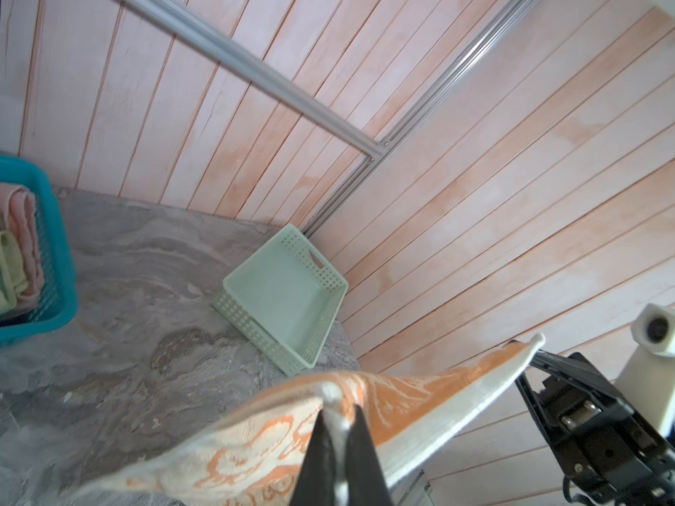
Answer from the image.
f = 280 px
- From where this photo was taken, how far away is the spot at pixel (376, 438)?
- Approximately 0.110 metres.
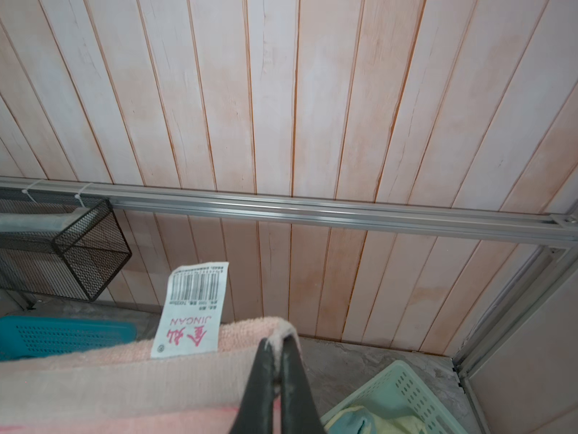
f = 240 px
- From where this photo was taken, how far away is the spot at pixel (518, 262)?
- Approximately 0.454 metres.
